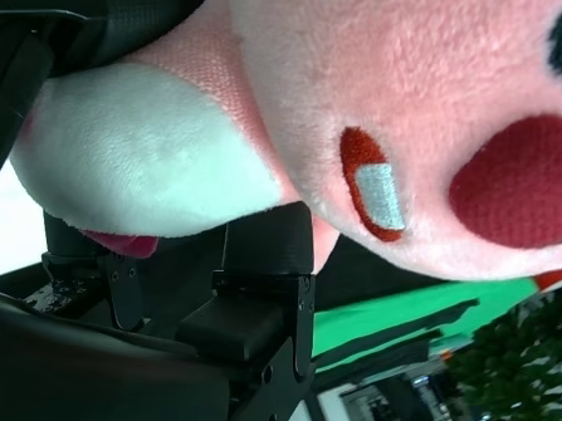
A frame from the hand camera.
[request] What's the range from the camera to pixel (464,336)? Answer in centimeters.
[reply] 139.4 cm
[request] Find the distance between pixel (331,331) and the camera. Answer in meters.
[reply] 0.824 m
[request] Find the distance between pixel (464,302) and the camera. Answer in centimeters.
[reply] 95.0 cm
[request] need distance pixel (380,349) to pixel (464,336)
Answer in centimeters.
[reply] 38.3 cm
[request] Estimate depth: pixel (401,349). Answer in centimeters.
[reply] 121.5 cm
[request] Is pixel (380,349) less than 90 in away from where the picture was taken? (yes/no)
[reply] Yes
